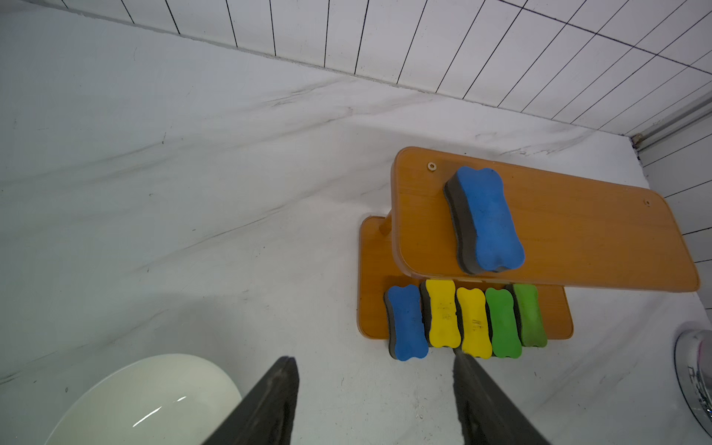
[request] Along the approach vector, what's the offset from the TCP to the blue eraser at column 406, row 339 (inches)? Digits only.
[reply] 5
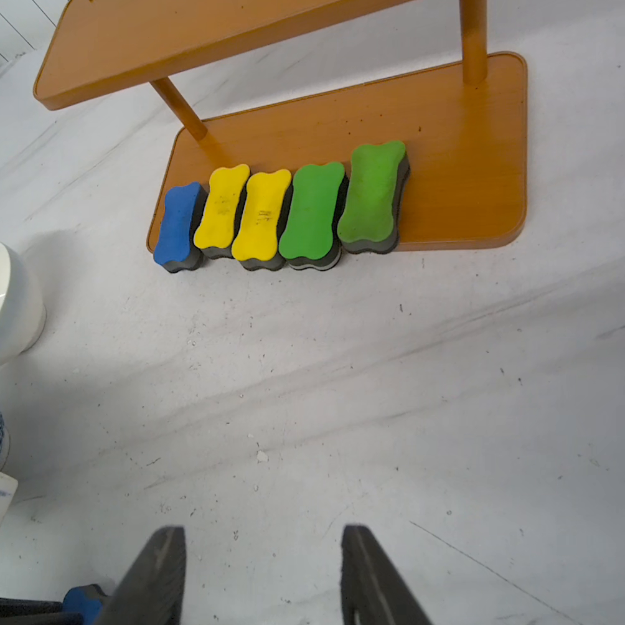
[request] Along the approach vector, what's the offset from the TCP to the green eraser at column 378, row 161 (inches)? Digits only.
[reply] 9
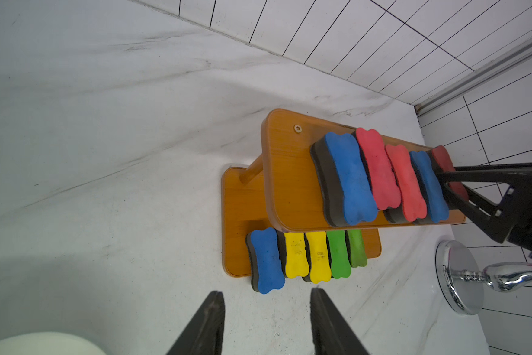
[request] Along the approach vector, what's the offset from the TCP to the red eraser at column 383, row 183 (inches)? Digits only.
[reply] 4
